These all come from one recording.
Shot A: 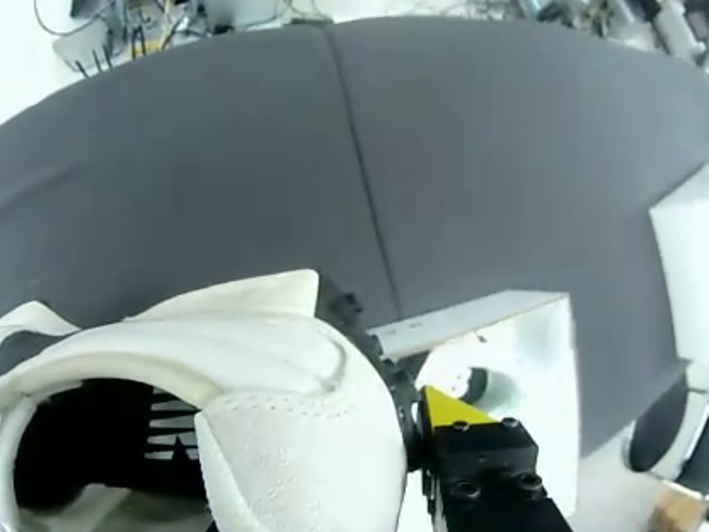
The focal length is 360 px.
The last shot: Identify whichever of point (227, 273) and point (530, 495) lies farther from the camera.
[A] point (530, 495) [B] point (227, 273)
[B] point (227, 273)
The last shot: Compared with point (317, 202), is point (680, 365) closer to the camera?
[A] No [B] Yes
[A] No
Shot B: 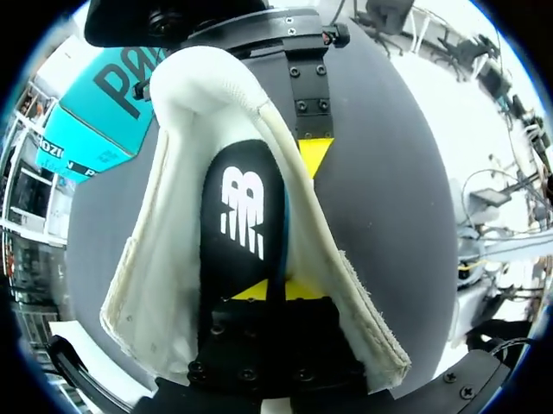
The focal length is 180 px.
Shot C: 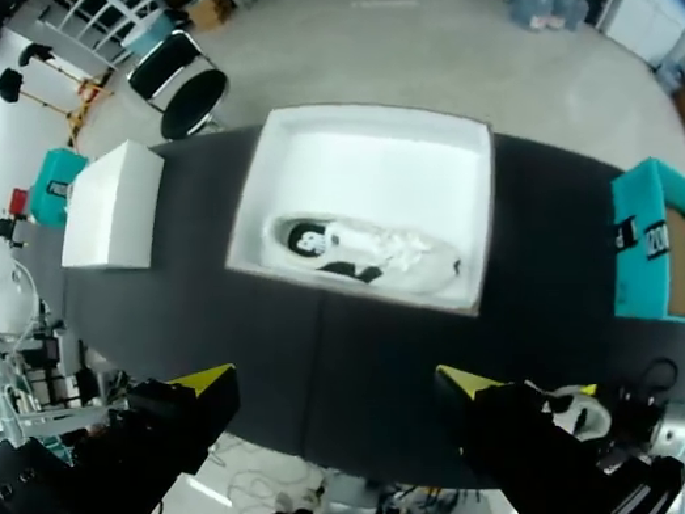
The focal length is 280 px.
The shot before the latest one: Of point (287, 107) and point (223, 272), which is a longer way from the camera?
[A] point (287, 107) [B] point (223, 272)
[A] point (287, 107)
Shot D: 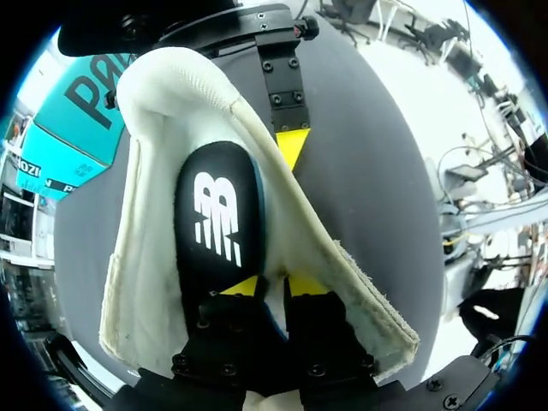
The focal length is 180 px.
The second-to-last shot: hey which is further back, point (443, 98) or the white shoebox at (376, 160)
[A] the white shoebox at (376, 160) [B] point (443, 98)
[B] point (443, 98)
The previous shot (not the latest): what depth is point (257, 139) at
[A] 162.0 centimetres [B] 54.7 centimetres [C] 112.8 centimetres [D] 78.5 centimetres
[B] 54.7 centimetres
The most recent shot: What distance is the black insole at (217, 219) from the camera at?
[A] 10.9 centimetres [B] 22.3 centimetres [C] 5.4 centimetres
[A] 10.9 centimetres
